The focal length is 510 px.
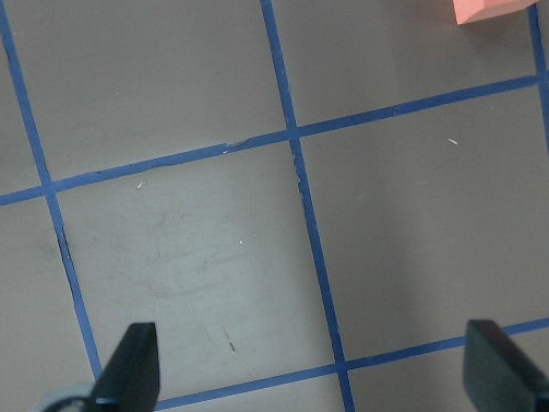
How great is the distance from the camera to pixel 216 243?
19.64 inches

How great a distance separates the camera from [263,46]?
0.47 meters

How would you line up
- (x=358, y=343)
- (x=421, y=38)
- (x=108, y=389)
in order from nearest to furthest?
(x=108, y=389) → (x=421, y=38) → (x=358, y=343)

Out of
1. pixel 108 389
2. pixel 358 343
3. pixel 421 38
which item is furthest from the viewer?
pixel 358 343

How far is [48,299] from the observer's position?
50.5 cm

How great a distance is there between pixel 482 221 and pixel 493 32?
17.8 cm

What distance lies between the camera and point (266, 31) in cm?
47.2

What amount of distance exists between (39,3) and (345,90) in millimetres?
293

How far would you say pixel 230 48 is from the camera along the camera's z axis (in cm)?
47.4

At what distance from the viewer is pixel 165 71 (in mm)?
476

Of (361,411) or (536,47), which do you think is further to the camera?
(361,411)

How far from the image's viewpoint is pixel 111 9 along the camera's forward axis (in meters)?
0.47

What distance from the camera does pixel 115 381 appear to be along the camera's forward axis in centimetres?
11.1

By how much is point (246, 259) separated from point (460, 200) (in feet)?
0.71

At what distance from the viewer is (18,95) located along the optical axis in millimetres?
478

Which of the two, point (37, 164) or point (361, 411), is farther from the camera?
point (361, 411)

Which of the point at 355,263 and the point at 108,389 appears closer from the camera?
the point at 108,389

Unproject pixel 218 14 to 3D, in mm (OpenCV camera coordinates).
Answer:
(-51, -176, 470)

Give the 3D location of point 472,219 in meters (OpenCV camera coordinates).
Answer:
(0.193, 0.013, 0.498)

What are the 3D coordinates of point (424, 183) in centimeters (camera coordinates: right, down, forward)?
(14.4, -2.2, 49.2)

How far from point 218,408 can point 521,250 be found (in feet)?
1.12

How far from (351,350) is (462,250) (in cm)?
14.8

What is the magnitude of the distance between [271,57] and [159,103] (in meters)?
0.11
